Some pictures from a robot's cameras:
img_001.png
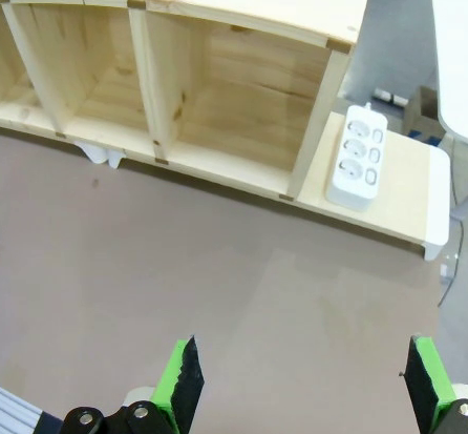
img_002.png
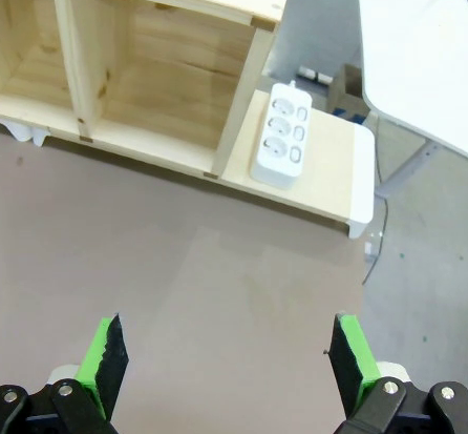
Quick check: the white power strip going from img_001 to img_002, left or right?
left

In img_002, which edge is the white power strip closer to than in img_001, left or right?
left

